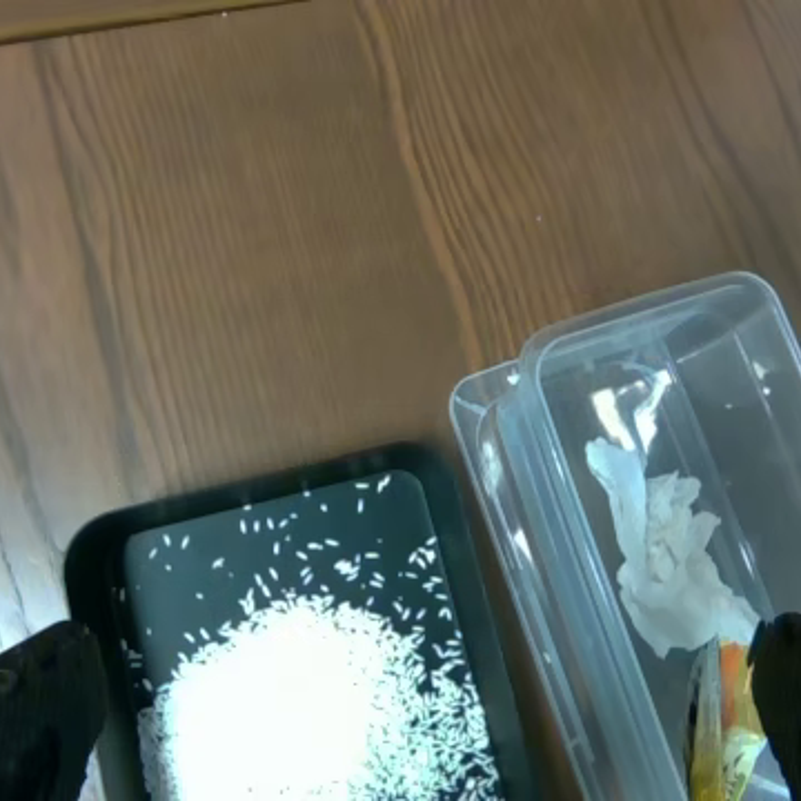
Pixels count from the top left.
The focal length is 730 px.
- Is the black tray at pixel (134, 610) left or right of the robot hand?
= left
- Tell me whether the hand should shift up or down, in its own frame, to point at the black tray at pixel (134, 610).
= down
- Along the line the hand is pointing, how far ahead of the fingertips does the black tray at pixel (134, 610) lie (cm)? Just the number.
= 20.4
